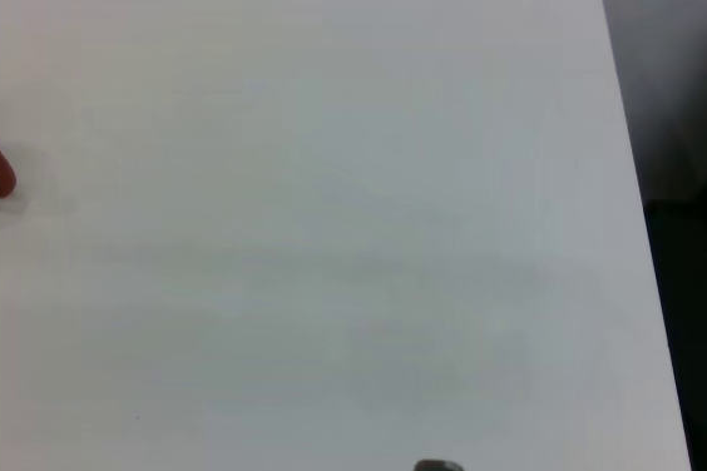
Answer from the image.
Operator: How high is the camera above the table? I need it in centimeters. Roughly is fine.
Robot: The camera is at 46 centimetres.
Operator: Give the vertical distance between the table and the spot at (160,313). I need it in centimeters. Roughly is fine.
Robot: It's 0 centimetres up.
